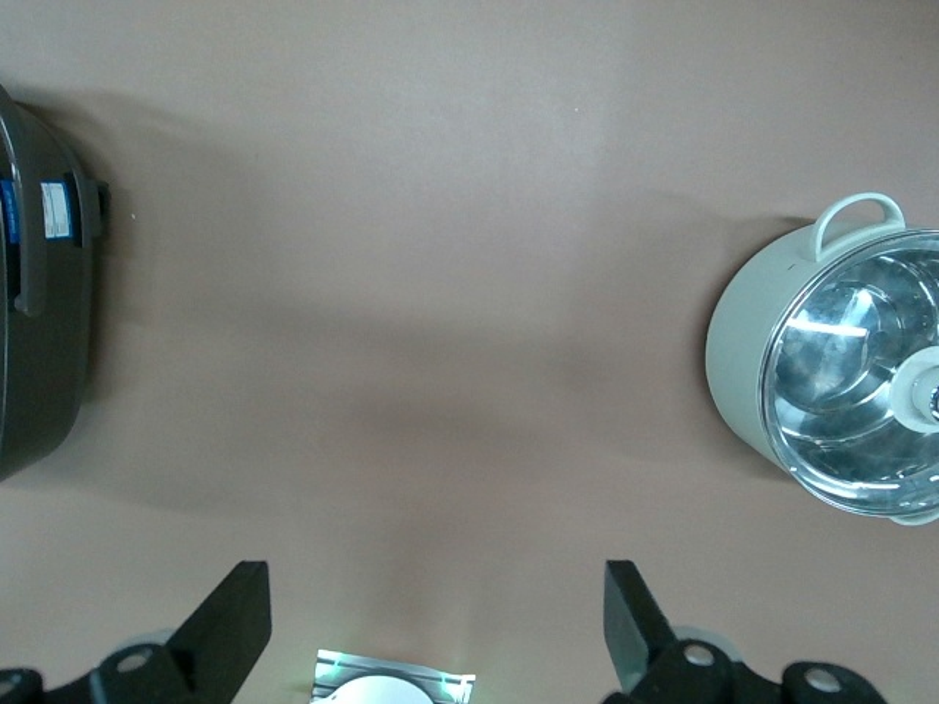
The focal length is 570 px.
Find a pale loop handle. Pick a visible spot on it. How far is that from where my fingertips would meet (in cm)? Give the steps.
Where the fingertips would meet: at (438, 573), depth ≈ 16.4 cm
Pale loop handle: at (895, 223), depth ≈ 44.7 cm
Forward = object depth - fingertip depth = 44.7 - 16.4 = 28.3 cm
Right of the fingertips ≈ 34.5 cm
Down from the fingertips ≈ -16.9 cm
Total distance = √(forward² + right² + down²) = √(28.3² + 34.5² + (-16.9)²) = 47.7 cm
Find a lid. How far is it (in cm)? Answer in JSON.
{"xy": [848, 404], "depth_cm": 56.4}
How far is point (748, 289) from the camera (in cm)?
51.5
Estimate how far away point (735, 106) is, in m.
0.54
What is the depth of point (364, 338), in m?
0.59
